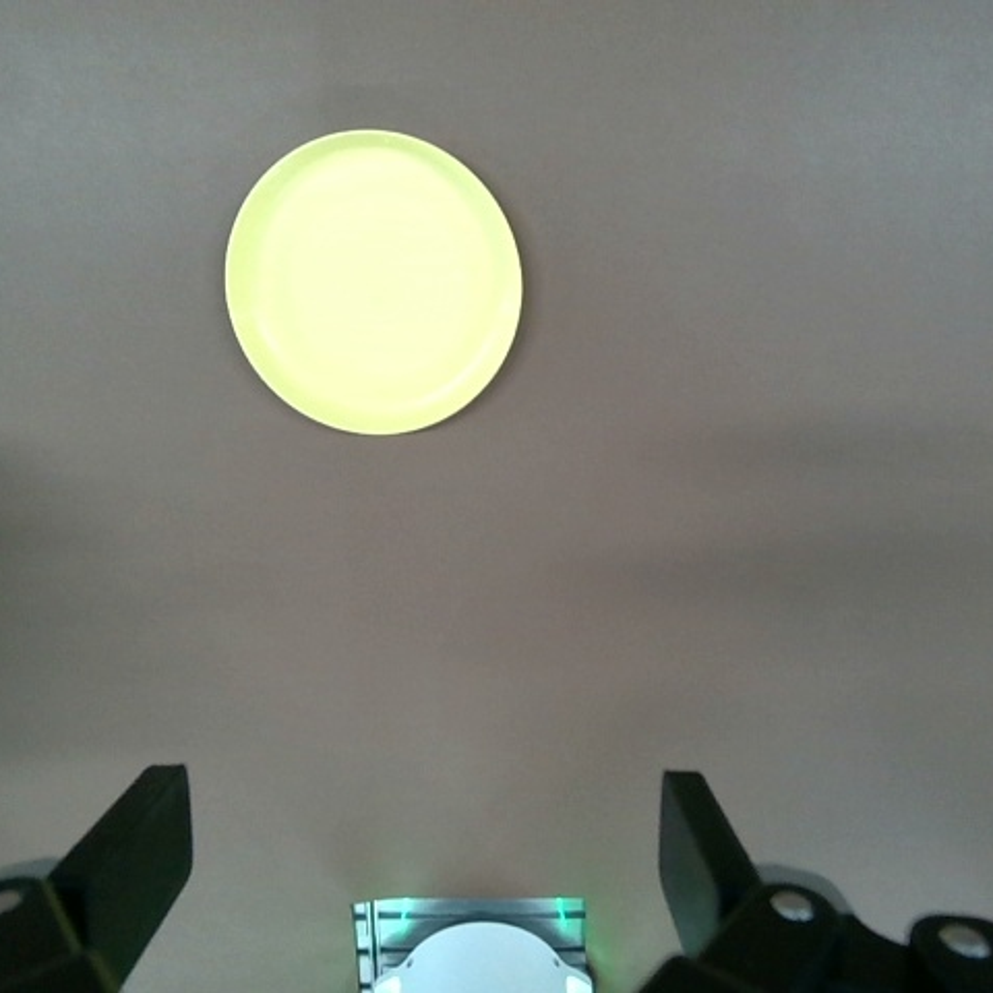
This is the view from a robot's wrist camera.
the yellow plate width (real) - 184 mm
